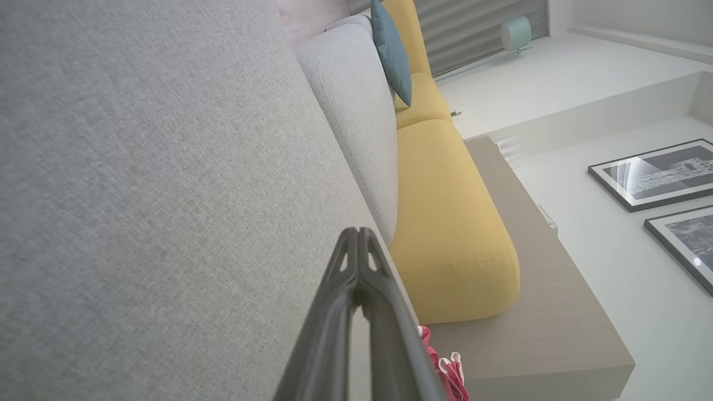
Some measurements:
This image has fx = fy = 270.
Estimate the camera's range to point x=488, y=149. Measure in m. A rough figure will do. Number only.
1.7
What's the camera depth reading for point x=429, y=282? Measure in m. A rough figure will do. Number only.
0.8
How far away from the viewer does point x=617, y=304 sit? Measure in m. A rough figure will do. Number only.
1.1
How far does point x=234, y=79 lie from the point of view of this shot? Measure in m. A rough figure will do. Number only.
0.2
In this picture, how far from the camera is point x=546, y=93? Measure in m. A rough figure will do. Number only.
2.0
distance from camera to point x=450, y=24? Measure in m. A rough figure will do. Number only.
3.2
